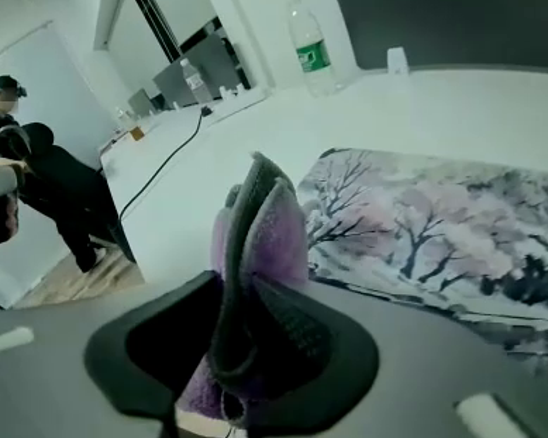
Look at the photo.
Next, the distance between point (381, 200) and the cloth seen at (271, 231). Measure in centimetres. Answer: 14.7 centimetres
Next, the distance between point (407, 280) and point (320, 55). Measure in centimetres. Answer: 41.4 centimetres
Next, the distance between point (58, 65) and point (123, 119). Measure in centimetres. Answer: 187.8 centimetres
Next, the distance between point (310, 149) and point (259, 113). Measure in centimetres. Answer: 26.9 centimetres
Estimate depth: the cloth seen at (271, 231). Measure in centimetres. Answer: 11.4 centimetres
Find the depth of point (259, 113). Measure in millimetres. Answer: 503 millimetres
